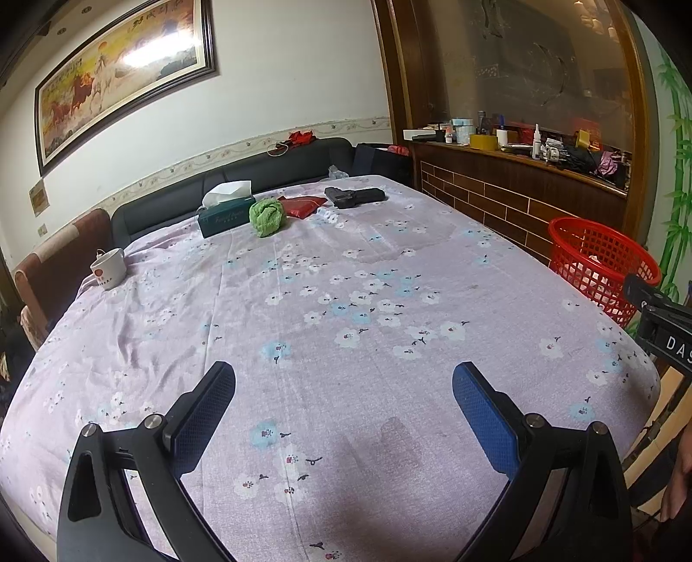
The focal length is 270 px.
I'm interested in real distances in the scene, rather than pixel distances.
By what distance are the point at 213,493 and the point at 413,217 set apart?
0.472 metres

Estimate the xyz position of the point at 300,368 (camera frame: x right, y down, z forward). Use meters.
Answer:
(-0.037, 0.067, 0.211)

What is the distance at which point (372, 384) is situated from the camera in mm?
191

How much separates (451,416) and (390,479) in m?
0.060

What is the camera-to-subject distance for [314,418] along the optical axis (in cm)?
17.0

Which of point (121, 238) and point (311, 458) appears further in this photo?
point (121, 238)

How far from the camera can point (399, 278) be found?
305 mm

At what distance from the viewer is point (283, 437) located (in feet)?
0.521

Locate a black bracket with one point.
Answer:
(668, 333)

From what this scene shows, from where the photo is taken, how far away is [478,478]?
0.369 feet

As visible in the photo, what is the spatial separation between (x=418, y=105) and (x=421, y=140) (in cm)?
31.2

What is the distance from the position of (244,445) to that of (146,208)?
1.849m

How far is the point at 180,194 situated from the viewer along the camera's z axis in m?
1.385

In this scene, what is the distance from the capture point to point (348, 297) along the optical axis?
28.7cm

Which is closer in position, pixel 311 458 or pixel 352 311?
pixel 311 458

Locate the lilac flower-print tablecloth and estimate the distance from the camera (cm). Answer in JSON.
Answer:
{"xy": [346, 303], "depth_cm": 27.9}

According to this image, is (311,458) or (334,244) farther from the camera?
(334,244)

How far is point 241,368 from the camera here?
8.54 inches

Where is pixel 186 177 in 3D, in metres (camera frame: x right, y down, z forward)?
(-1.124, -0.789, 1.524)
